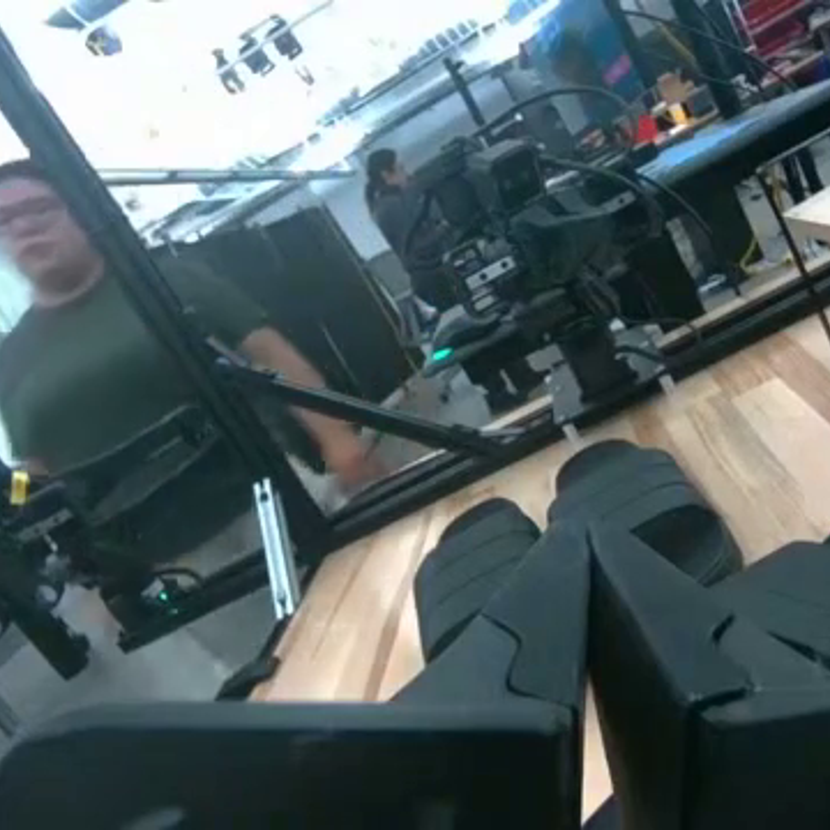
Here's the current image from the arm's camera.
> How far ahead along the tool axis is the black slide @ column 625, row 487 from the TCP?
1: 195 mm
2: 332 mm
2
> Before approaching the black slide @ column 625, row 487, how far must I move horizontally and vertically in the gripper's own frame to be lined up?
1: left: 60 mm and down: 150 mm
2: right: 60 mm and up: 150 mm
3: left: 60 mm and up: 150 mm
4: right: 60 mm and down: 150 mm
4
